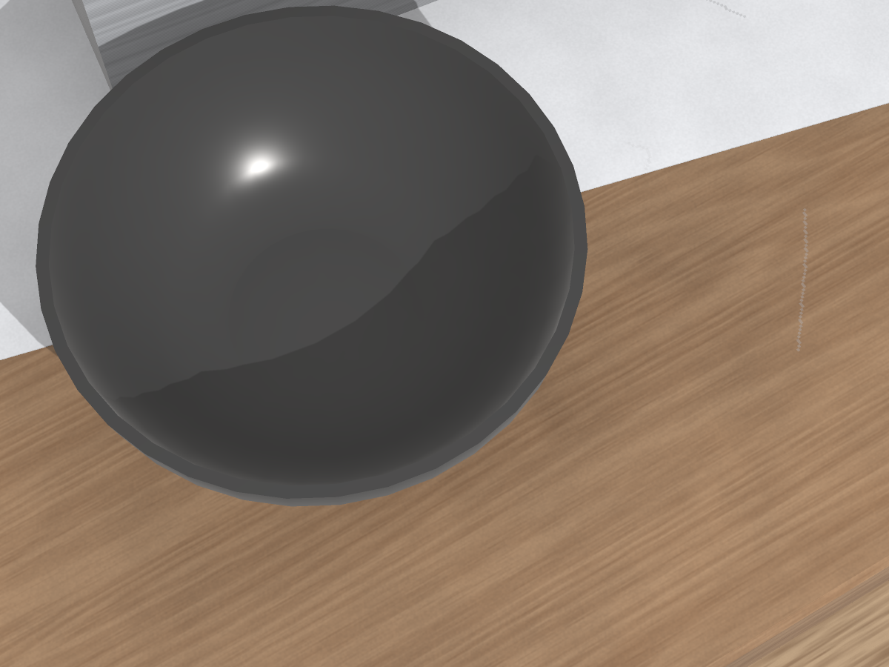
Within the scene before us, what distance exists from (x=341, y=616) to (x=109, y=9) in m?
0.158

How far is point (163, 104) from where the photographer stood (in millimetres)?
424

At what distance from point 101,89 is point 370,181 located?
0.268 ft

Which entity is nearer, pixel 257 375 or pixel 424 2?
pixel 257 375

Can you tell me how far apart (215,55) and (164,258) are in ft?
0.172

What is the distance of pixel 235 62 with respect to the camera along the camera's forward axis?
427 millimetres

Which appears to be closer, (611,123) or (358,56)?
(358,56)

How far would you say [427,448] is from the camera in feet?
1.328

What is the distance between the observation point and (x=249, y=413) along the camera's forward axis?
42.3 centimetres

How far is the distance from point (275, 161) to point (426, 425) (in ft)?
0.272

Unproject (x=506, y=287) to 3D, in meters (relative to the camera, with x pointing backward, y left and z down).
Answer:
(-0.426, -0.015, -0.011)

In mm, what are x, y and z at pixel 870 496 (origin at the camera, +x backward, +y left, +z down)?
(-419, -104, 40)

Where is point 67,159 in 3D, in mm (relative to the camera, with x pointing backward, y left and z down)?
(-403, 89, -41)

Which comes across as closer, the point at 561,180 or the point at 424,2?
the point at 561,180

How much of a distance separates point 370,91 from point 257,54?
30mm

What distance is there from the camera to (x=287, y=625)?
40.7 cm

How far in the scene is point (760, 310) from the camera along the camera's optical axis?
1.442 feet

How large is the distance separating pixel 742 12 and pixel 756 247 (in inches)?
2.87

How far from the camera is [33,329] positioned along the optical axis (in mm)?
438

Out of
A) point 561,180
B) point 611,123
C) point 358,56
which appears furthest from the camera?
point 611,123

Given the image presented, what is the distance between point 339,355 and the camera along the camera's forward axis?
430 millimetres

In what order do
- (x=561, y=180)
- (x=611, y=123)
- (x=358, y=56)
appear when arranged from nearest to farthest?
(x=561, y=180)
(x=358, y=56)
(x=611, y=123)

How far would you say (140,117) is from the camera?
42.1 centimetres
